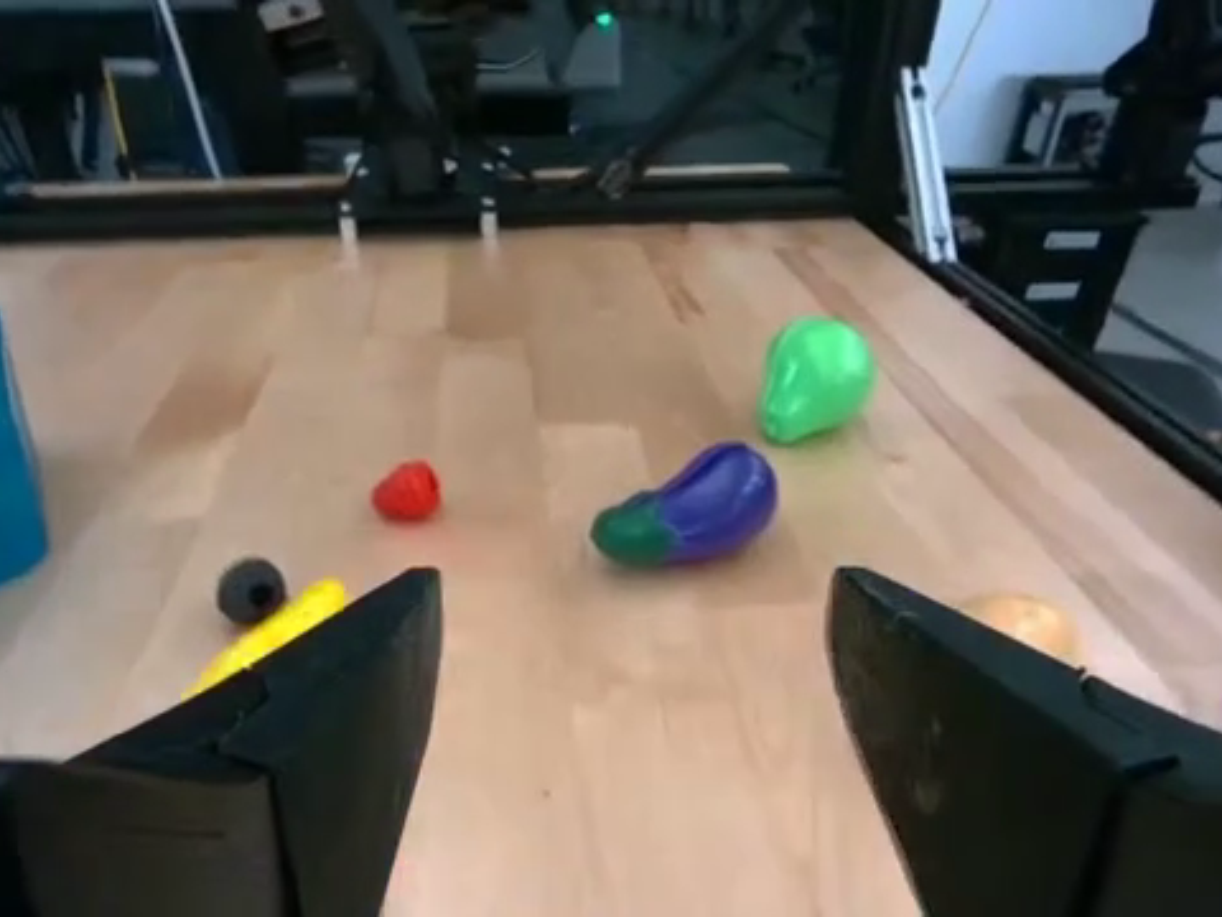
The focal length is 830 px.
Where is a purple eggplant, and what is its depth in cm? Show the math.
Location: (686, 523)
Endpoints: (617, 562), (772, 469)
Apparent size = √((772 - 617)² + (562 - 469)²) = 181 px
True size ≈ 6.7 cm
Distance = focal length · true size / apparent size = 830 · 6.7 / 181 = 30.7 cm
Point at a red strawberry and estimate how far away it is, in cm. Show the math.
Location: (408, 492)
Endpoints: (372, 491), (439, 491)
Apparent size = 439 - 372 = 67 px
True size ≈ 2.6 cm
Distance = focal length · true size / apparent size = 830 · 2.6 / 67 = 32.2 cm
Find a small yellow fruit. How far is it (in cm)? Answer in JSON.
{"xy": [1042, 615], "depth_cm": 22.6}
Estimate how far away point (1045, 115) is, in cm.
289.6
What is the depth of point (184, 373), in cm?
43.9
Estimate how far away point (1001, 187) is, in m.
0.660
